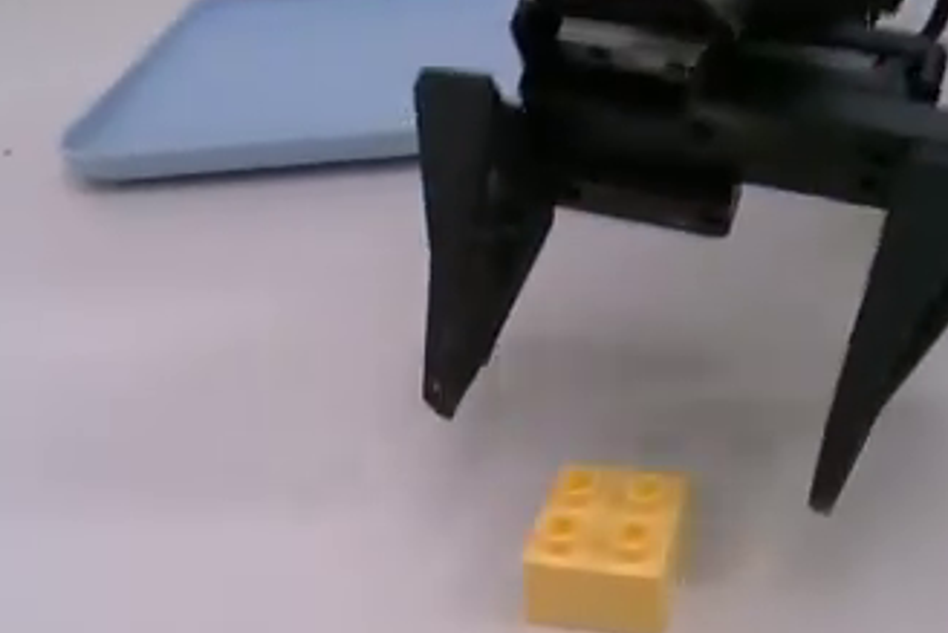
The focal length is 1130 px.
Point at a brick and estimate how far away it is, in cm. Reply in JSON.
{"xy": [608, 547], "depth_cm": 25.0}
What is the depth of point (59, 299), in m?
0.403
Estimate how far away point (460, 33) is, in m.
0.614
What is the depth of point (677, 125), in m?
0.259
